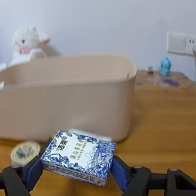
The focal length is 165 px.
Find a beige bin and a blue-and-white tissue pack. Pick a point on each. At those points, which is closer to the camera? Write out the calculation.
Beige bin: pixel (56, 97), depth ≈ 22.1 cm
Blue-and-white tissue pack: pixel (79, 157), depth ≈ 13.1 cm
Comparison: 13.1 < 22.1
Answer: blue-and-white tissue pack
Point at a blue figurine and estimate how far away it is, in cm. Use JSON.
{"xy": [166, 66], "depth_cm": 55.5}
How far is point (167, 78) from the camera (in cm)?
53.9
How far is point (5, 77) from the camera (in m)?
0.38
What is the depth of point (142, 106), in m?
0.38
